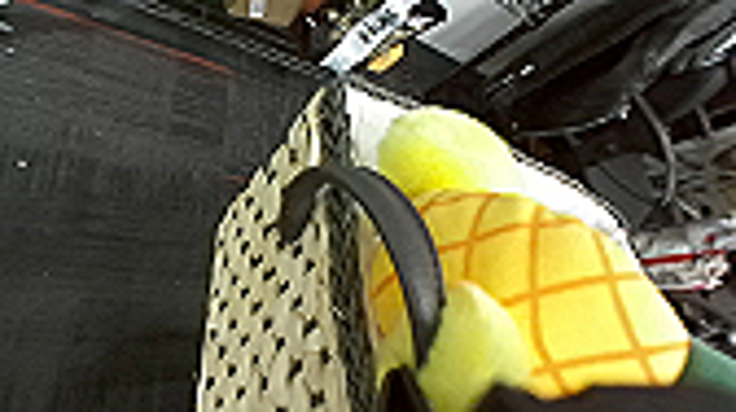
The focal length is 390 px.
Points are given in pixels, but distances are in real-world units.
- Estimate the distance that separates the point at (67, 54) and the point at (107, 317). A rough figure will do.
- 21 centimeters
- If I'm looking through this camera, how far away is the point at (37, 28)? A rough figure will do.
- 30 centimeters
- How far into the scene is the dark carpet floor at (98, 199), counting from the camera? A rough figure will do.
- 29 centimeters
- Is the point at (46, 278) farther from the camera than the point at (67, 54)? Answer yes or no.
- no
